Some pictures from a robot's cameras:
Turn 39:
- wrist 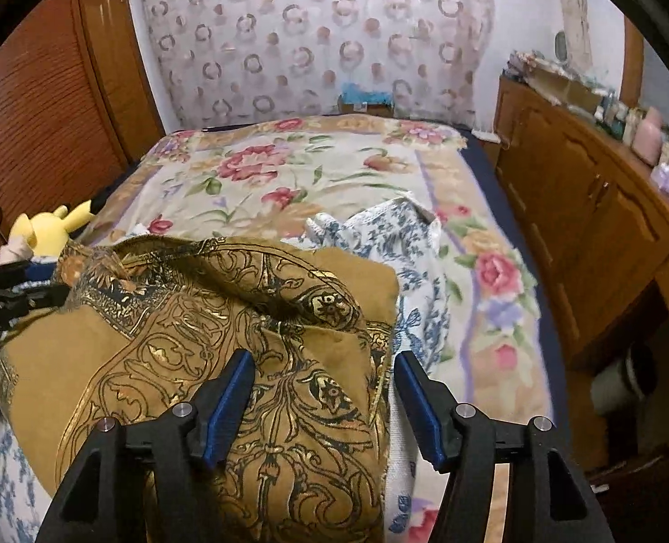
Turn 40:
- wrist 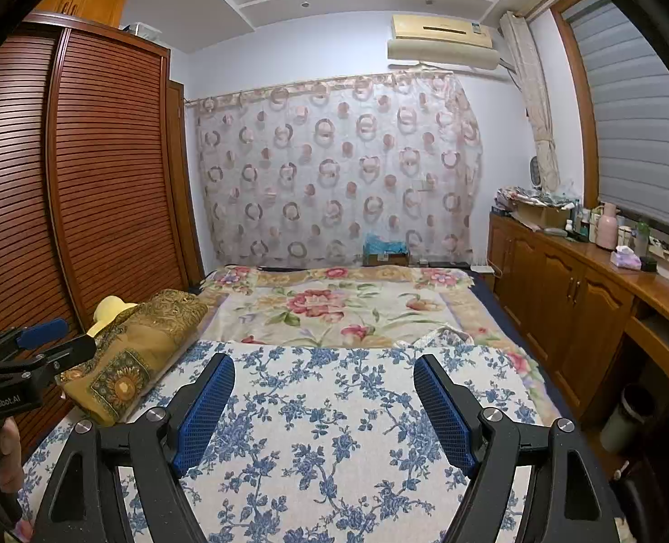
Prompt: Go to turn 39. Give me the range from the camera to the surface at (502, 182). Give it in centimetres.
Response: 152.0 cm

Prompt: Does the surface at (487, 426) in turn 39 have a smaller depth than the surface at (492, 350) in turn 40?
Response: yes

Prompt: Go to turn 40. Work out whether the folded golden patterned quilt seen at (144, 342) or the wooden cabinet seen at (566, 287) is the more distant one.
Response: the wooden cabinet

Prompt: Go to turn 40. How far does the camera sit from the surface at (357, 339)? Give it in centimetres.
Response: 90.7 cm

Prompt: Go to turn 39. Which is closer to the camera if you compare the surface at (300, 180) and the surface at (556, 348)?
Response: the surface at (556, 348)

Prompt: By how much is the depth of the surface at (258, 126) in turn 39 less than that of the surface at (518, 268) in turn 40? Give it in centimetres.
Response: 46.0 cm

